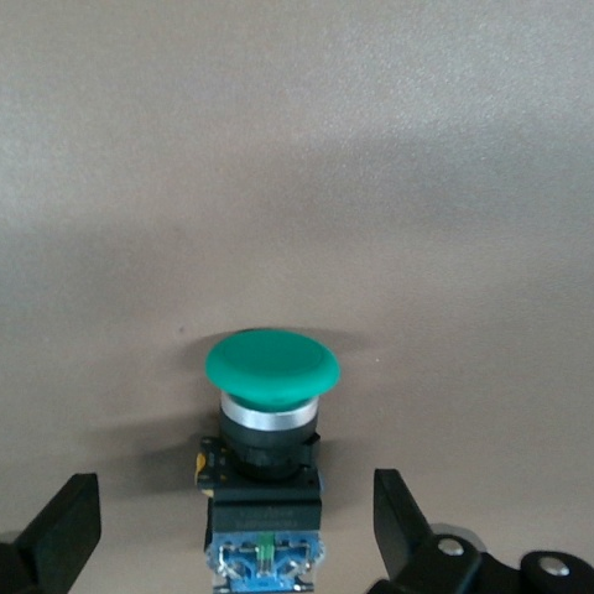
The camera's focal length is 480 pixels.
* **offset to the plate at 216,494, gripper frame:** no plate visible
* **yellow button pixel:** yellow button not visible
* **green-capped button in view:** yes
